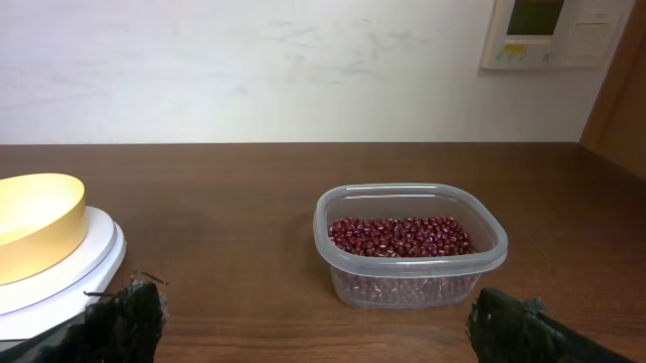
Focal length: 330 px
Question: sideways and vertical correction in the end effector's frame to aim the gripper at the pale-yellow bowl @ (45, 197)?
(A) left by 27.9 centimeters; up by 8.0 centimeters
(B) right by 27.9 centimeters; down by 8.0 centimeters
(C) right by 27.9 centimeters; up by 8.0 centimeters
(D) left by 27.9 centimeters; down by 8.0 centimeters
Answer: D

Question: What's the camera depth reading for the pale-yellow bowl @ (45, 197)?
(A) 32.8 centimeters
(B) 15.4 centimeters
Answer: A

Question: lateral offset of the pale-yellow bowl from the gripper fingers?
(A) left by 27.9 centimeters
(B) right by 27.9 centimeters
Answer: A

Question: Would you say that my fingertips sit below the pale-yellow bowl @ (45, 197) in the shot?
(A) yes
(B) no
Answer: A

